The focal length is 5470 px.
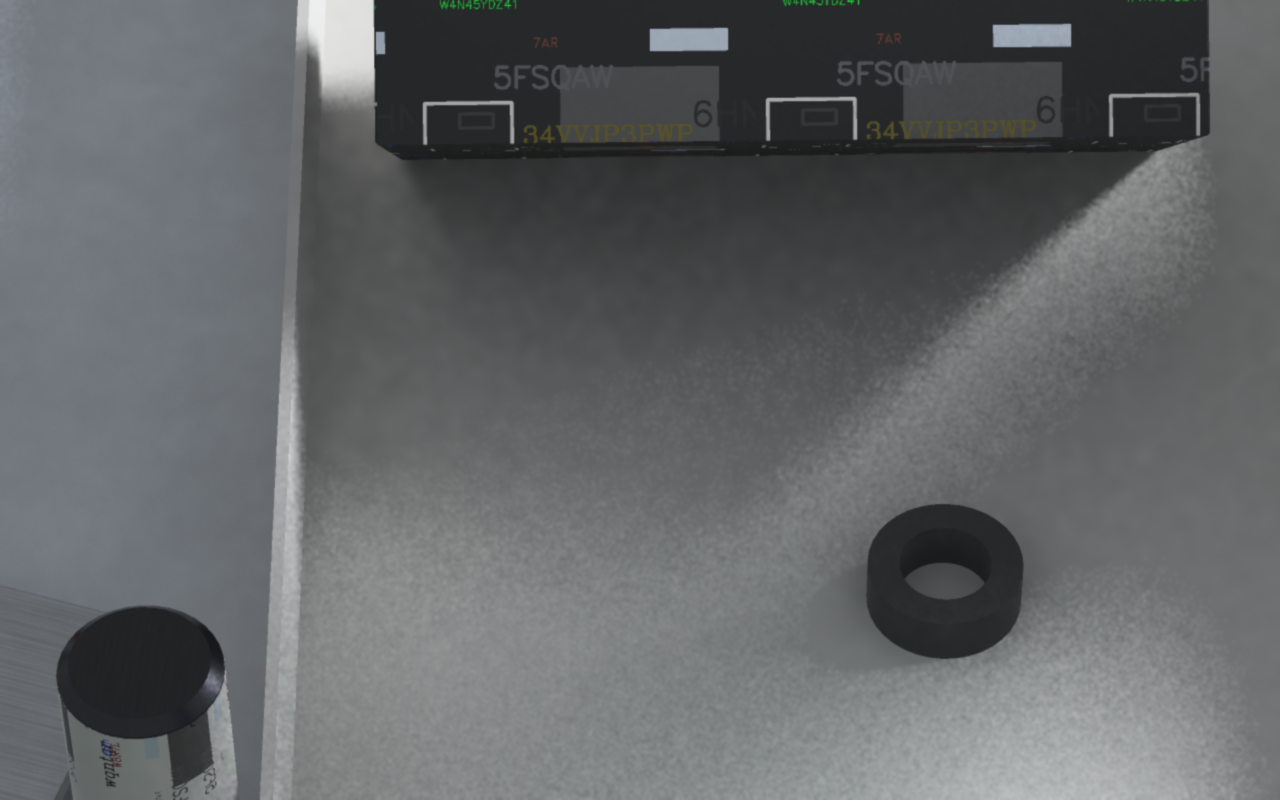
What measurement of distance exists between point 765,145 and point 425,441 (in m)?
0.16

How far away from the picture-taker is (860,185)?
2.03 meters

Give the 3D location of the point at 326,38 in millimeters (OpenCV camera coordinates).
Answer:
(-119, -138, 2086)

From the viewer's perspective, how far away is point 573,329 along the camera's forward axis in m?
1.99

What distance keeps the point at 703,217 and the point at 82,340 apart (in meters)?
0.23

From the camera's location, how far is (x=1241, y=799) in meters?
1.84

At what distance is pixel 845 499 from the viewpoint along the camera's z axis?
6.339 feet

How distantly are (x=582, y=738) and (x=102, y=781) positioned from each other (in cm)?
20.3

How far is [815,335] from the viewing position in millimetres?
1984

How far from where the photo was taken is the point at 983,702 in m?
1.87

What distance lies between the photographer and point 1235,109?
2.06 m

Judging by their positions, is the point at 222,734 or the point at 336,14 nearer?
the point at 222,734

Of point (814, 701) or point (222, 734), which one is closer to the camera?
point (222, 734)

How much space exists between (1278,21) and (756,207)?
0.22 metres

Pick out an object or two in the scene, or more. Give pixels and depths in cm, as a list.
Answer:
- box (787, 77): 185.6 cm

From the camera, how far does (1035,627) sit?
1.89 metres

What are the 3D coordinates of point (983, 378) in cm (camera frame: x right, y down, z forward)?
(12.4, -0.8, 196.9)

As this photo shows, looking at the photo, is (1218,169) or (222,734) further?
(1218,169)
